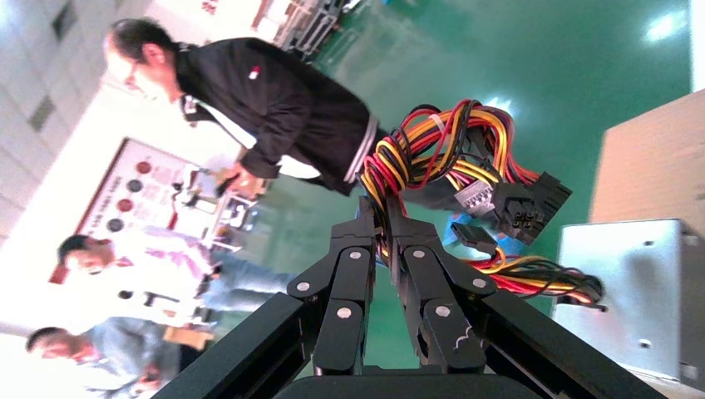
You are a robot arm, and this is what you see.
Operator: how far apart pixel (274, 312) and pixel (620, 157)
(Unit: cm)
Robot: 47.5 centimetres
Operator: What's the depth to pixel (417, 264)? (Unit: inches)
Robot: 4.5 inches
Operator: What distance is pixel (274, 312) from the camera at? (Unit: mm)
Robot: 96 millimetres
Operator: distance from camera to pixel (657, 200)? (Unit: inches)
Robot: 14.2 inches
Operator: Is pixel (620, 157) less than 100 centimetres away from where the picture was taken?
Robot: yes
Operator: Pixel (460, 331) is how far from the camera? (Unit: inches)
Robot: 3.4 inches
